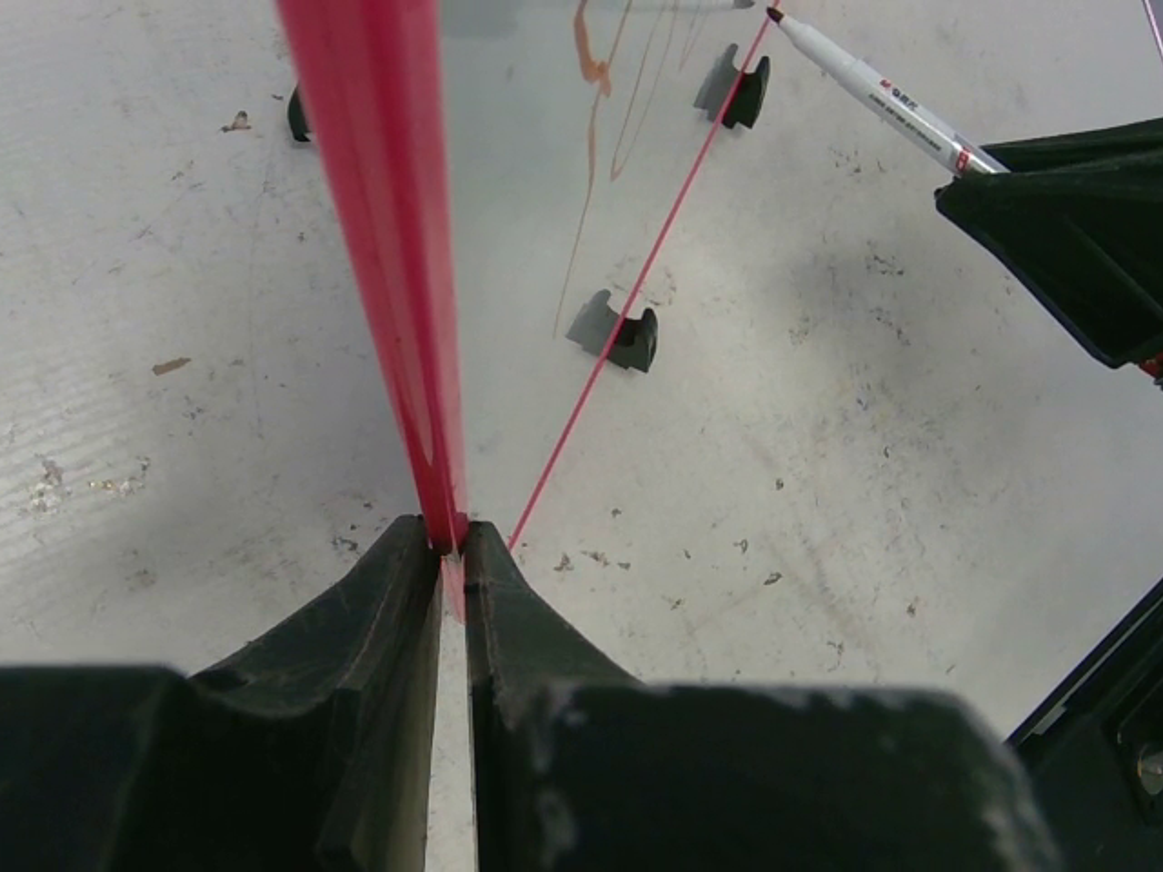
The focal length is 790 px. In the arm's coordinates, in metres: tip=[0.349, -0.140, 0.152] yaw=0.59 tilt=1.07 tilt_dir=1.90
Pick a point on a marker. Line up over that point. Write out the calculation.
Marker: at (958, 155)
Where the gripper would land: (293, 539)
Error right in the image ≈ 0.194 m
Error up in the image ≈ 0.130 m
Image right, in the arm's axes = (cos(yaw), sin(yaw)) = (cos(0.59), sin(0.59)) = (0.831, 0.556)
Image up, in the arm's axes = (-sin(yaw), cos(yaw)) = (-0.556, 0.831)
Move = error right · image right + error up · image up = 0.194 · (0.831, 0.556) + 0.130 · (-0.556, 0.831) = (0.089, 0.216) m
Target = tip + move = (0.349, -0.140) + (0.089, 0.216) = (0.438, 0.076) m
Distance to move = √(0.089² + 0.216²) = 0.234 m
Lined up before moving (within 0.02 m)? 0.234 ≥ 0.02, so no
